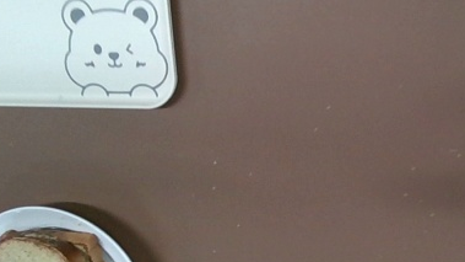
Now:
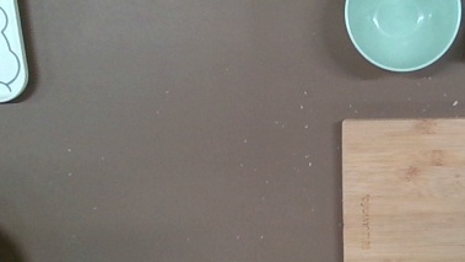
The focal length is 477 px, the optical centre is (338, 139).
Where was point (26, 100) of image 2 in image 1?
[173, 106]
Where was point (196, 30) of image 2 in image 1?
[369, 38]
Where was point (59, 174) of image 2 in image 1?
[203, 186]
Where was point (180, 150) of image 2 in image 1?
[338, 173]
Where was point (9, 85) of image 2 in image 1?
[155, 89]
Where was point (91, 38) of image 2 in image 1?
[247, 42]
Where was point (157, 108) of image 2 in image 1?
[315, 125]
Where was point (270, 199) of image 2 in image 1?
[433, 234]
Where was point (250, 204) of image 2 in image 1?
[410, 237]
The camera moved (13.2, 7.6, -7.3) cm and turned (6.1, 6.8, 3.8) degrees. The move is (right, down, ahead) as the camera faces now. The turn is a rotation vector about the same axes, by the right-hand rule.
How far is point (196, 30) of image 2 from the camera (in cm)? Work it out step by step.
Match in image 1: (369, 38)
Lens distortion: small
Corrected for the turn = (369, 38) rotated by (-6.1, -6.8, -3.8) degrees = (307, 90)
Disparity in x = 307 - 196 = 111 px
Pixels from centre = 307 - 338 = -31 px
Depth = (focal length × move right - pixels from centre × move ahead) / disparity = (477 × 13.2 - (-31) × (-7.3)) / 111 = (6296.4 - 226.3) / 111 = 6070.1 / 111 = 54.7 cm
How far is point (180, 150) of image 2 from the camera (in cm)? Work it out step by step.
Match in image 1: (338, 173)
Lens distortion: small
Corrected for the turn = (338, 173) rotated by (-6.1, -6.8, -3.8) degrees = (285, 227)
Disparity in x = 285 - 180 = 105 px
Pixels from centre = 285 - 338 = -53 px
Depth = (focal length × move right - pixels from centre × move ahead) / disparity = (477 × 13.2 - (-53) × (-7.3)) / 105 = (6296.4 - 386.9) / 105 = 5909.5 / 105 = 56.3 cm
